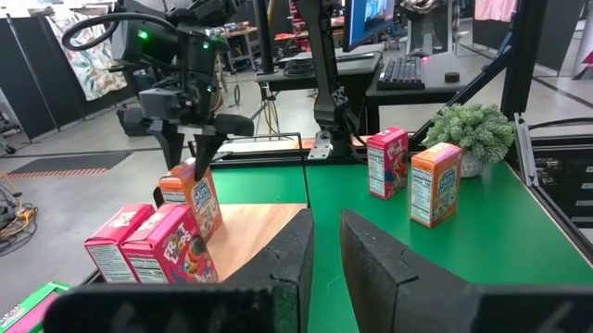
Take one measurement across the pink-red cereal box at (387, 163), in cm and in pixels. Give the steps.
Real size ≈ 13.4 cm
Endpoints: (387, 129), (387, 198)
Apparent size = 198 - 129 = 69 px
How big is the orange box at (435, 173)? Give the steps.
Real size ≈ 13.5 cm
Endpoints: (435, 226), (436, 144)
Apparent size = √((436 - 435)² + (226 - 144)²) = 82 px
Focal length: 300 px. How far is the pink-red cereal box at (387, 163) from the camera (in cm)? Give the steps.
Distance from the camera = focal length · real size / apparent size = 300 · 13.4 / 69 = 58.3 cm
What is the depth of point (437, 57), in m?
1.410
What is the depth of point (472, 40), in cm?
463.9
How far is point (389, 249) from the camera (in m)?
0.073
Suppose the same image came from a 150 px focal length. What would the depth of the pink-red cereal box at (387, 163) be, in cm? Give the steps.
Distance from the camera = focal length · real size / apparent size = 150 · 13.4 / 69 = 29.1 cm
